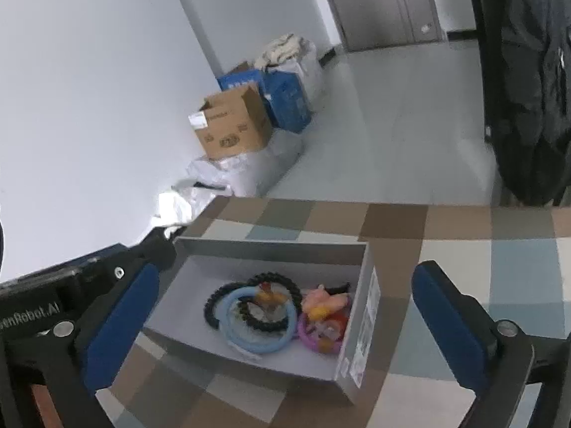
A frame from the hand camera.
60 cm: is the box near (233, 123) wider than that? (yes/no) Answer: no
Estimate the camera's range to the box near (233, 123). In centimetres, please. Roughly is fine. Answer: 116
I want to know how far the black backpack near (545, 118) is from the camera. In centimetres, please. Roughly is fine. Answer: 28
